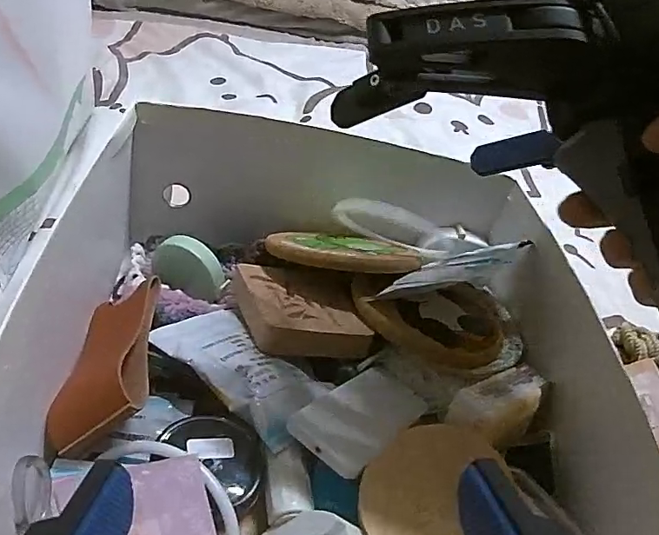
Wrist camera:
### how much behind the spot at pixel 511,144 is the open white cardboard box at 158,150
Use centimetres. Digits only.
4.3

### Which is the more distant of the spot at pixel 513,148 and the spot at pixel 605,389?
spot at pixel 513,148

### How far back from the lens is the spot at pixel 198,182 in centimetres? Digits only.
35.0

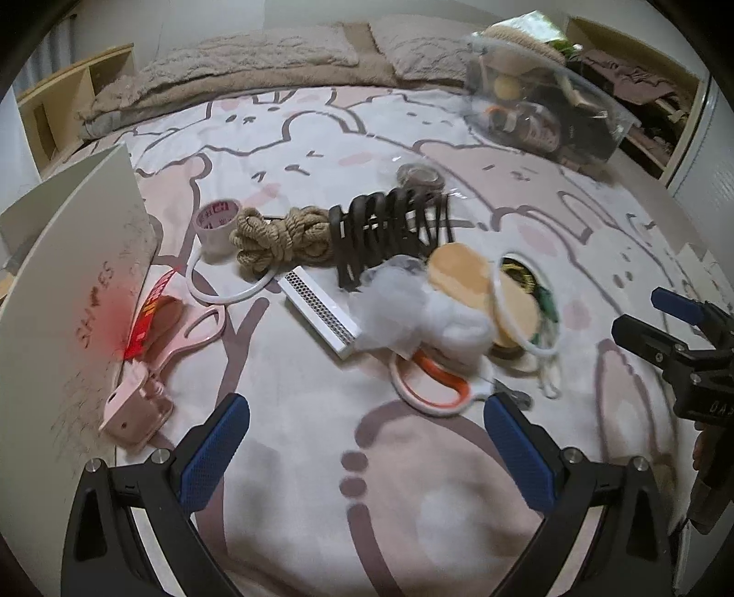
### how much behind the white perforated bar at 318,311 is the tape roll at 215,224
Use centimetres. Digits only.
3.9

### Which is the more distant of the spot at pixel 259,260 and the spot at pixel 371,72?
spot at pixel 371,72

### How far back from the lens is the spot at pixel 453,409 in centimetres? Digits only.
15.1

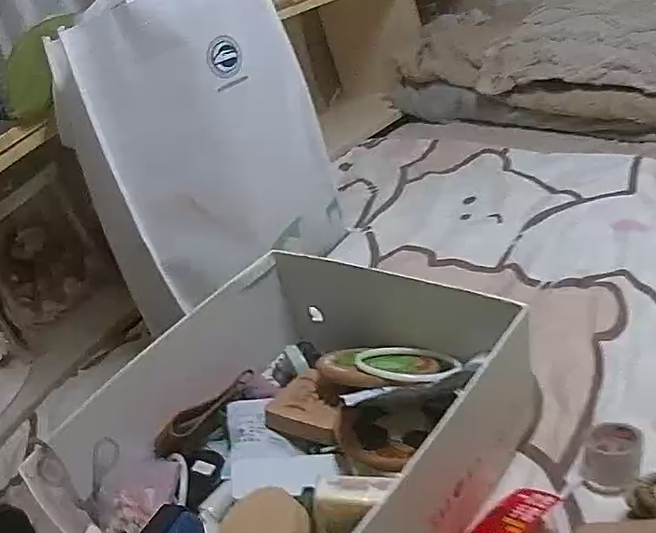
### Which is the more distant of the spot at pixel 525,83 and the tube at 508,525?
spot at pixel 525,83

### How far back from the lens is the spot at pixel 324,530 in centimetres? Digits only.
33.0

